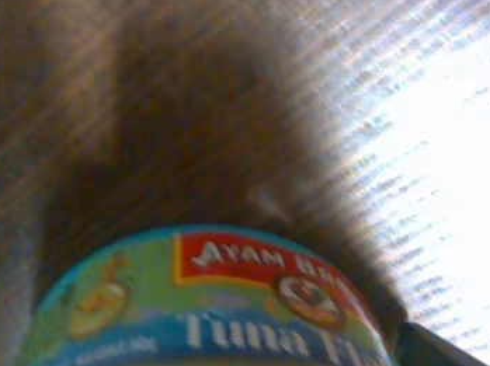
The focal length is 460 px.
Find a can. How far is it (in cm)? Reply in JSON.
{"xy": [204, 334], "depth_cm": 6.2}
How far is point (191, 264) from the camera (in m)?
0.07
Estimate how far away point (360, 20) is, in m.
0.07
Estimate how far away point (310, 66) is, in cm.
6.9
